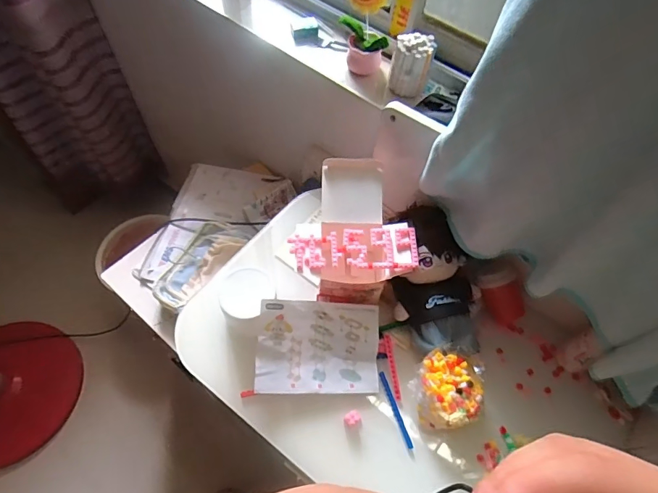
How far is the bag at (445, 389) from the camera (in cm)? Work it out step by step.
Edges: (449, 350), (449, 429)
Actual size: about 10.5 cm
Size in the image = 429 - 350 = 79 px
Focal length: about 420 px
Depth = focal length * actual size / size in the image = 420 * 10.5 / 79 = 55.8 cm
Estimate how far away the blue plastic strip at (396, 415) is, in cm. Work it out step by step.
Edges: (380, 371), (411, 450)
Actual size: about 11.5 cm
Size in the image = sqrt((411 - 380)^2 + (450 - 371)^2) = 85 px
Depth = focal length * actual size / size in the image = 420 * 11.5 / 85 = 56.8 cm
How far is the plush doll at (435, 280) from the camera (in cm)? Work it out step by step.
Edges: (425, 205), (425, 354)
Actual size: about 21.9 cm
Size in the image = 354 - 205 = 149 px
Depth = focal length * actual size / size in the image = 420 * 21.9 / 149 = 61.7 cm
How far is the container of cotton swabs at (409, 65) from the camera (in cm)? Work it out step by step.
Edges: (418, 32), (402, 97)
Actual size: about 10.1 cm
Size in the image = sqrt((418 - 402)^2 + (97 - 32)^2) = 67 px
Depth = focal length * actual size / size in the image = 420 * 10.1 / 67 = 63.3 cm
